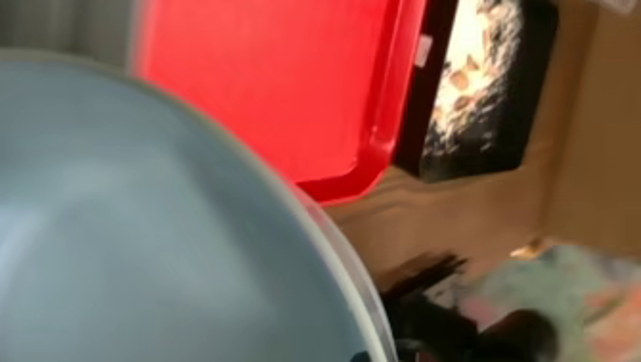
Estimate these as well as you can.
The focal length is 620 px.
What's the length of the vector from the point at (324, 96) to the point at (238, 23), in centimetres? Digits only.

9

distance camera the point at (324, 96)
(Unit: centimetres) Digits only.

40

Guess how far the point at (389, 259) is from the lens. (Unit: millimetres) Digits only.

561

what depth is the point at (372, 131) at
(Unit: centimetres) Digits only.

46

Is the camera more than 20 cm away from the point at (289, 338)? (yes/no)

no

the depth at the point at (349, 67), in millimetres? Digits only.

420

